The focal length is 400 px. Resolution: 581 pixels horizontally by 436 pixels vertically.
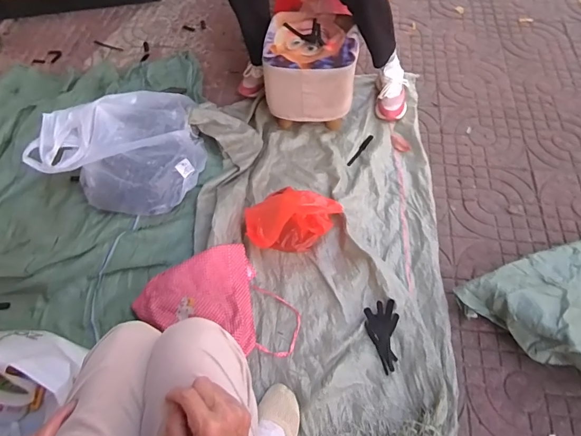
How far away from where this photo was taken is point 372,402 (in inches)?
32.65

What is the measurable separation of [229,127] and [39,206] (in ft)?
1.848

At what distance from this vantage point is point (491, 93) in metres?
1.266

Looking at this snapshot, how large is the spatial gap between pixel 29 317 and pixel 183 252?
1.237 feet

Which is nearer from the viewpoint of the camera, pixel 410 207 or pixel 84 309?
pixel 84 309

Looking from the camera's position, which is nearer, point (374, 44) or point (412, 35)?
point (374, 44)

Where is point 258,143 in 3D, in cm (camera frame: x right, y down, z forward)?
(-9.2, -21.7, 115.9)

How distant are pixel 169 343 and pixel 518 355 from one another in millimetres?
753

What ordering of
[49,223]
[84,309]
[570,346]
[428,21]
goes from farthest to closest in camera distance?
[428,21], [49,223], [84,309], [570,346]

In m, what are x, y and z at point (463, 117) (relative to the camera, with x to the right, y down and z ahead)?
(0.533, -0.308, 1.220)

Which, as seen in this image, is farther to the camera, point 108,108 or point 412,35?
point 412,35

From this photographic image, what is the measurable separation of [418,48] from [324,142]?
0.546m

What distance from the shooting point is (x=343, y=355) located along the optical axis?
2.870 feet

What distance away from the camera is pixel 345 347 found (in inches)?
34.76

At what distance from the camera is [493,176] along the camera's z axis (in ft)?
3.623

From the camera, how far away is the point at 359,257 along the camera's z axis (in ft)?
3.170

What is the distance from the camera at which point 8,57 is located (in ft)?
4.649

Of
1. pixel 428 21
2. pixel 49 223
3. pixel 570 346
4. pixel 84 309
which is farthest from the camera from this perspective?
pixel 428 21

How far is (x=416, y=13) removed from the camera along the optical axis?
146.9 centimetres

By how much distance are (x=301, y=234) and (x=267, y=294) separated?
0.565 feet

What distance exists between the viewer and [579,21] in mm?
1402

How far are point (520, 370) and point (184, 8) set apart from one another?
1.609 metres

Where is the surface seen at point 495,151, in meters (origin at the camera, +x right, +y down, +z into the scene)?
(0.589, -0.190, 1.140)
